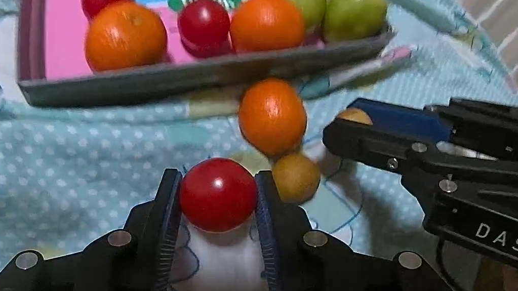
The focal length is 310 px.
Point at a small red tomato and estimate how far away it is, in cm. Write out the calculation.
Pixel: (217, 192)
Edge pixels: (217, 158), (217, 232)
Apparent size = 232 - 158 = 74 px
Physical size ≈ 2.7 cm
Distance = focal length * physical size / apparent size = 310 * 2.7 / 74 = 11.3 cm
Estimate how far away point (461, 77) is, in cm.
25.7
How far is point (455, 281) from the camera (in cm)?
14.2
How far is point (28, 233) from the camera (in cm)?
9.8
